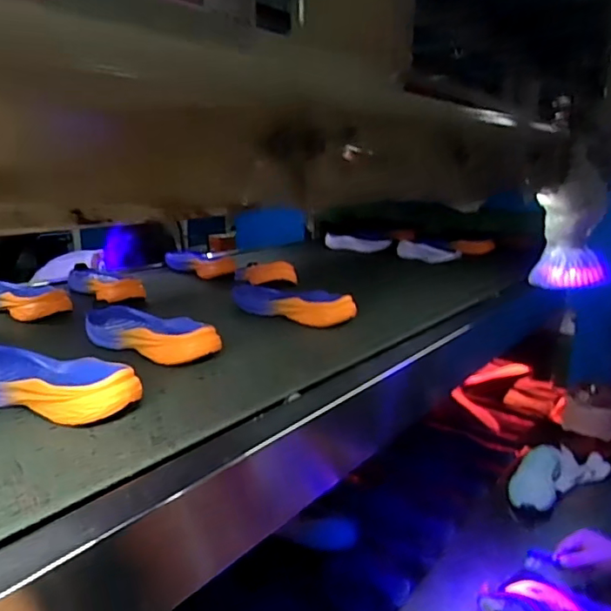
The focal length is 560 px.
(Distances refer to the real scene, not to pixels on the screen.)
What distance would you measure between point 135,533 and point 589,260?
74.3 cm

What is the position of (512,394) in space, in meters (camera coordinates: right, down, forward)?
(0.695, 0.300, 1.890)

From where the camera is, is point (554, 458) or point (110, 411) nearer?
point (110, 411)

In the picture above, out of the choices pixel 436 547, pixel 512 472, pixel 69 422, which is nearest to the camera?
pixel 69 422

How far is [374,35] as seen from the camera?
3.792 ft

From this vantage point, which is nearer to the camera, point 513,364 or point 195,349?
point 195,349

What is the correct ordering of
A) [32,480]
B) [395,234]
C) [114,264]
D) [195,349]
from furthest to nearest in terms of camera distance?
[395,234] > [114,264] > [195,349] > [32,480]

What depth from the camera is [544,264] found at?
769 mm

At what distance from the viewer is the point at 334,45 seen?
122.6cm

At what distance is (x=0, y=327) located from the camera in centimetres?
85.4

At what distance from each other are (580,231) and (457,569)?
636mm

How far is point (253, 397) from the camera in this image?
60.1 cm

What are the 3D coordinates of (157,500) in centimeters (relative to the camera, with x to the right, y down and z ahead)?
(-10.7, 14.2, 40.5)

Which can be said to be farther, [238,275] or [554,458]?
[554,458]

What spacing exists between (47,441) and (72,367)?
0.450 ft

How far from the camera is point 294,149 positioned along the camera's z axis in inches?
11.23

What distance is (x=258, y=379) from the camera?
652 mm

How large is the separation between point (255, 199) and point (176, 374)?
44.9 cm

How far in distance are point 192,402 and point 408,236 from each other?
127.3 cm

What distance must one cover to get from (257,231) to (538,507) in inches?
50.18

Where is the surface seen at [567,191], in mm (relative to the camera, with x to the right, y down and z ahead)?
(340, -148, 732)

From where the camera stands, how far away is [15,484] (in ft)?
1.418

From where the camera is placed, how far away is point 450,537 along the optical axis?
1189mm
